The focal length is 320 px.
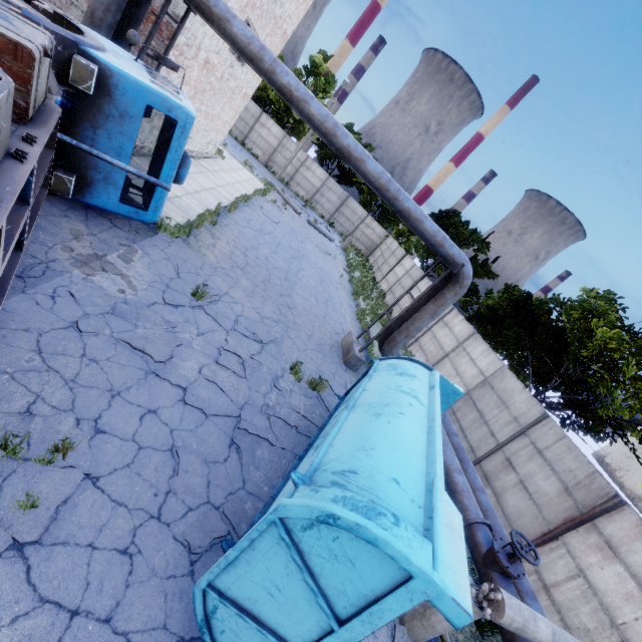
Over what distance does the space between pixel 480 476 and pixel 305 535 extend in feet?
34.4

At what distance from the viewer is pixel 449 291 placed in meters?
10.5

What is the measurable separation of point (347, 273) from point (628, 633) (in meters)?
20.0

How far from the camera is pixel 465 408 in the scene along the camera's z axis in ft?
43.4

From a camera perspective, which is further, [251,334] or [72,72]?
[251,334]

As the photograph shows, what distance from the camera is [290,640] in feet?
10.2

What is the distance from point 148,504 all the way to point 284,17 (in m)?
20.0

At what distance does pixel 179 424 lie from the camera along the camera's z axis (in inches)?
205

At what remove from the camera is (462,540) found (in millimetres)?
3107

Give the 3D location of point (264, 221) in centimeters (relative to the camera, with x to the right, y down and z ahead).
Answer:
(-314, -552, 1777)

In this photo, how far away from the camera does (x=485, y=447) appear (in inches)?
453

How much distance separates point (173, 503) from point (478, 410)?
463 inches

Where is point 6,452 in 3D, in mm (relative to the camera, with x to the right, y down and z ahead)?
(-3327, 1396, 3396)

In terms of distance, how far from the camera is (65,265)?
5.91 metres

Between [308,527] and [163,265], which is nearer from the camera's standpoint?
[308,527]

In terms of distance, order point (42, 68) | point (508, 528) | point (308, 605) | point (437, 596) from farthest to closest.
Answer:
point (508, 528)
point (42, 68)
point (308, 605)
point (437, 596)

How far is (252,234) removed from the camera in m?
14.7

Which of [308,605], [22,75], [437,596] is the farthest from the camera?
[22,75]

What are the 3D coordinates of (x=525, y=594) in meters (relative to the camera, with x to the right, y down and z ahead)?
(4.22, 5.65, 6.64)

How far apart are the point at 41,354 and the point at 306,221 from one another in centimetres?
2458

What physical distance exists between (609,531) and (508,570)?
12.0ft

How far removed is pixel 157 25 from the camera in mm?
7707

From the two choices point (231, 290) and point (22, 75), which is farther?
point (231, 290)
